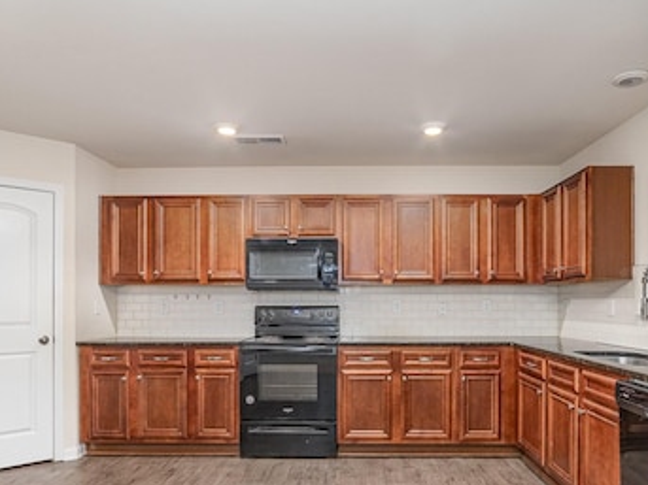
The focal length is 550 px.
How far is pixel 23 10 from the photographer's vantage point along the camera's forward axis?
2.48 metres

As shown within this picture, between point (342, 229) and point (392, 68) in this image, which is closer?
point (392, 68)

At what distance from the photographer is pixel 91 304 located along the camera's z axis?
4.64 meters

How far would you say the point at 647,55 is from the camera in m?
2.76

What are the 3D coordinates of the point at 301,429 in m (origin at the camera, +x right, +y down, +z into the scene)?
(-0.17, 1.47, 4.16)

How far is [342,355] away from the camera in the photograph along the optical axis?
4249mm

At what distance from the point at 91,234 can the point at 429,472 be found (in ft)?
10.9

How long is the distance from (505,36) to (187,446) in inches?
143

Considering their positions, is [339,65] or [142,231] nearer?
[339,65]

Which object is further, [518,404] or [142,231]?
[142,231]

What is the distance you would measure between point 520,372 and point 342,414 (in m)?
1.40

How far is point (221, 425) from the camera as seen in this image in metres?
4.23

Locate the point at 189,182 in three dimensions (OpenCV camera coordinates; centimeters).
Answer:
(-120, -53, 508)

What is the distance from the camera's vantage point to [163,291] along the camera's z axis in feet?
16.4

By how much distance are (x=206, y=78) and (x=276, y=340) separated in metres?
2.18

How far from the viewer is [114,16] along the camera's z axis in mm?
2507

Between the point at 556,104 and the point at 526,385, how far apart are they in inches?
76.7

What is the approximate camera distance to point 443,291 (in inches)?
191

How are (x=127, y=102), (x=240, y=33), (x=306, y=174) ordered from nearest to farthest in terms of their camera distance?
(x=240, y=33) → (x=127, y=102) → (x=306, y=174)

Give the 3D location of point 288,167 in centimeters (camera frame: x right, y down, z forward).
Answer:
(-31, -66, 500)

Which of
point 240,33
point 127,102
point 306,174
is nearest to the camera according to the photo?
point 240,33

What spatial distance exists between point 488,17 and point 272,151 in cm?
240

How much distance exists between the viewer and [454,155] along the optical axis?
4.60 meters
